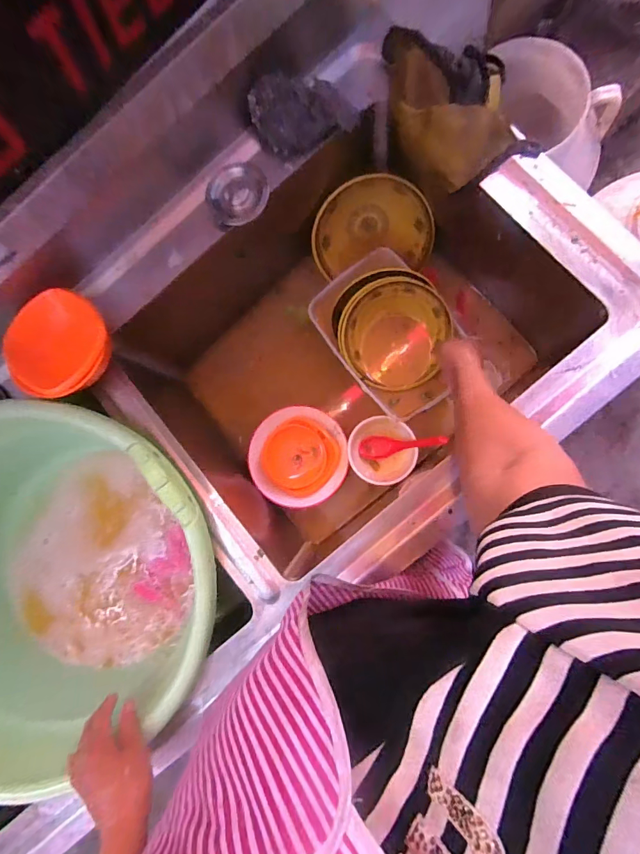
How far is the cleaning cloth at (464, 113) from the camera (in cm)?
50.0
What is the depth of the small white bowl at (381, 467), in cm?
68.8
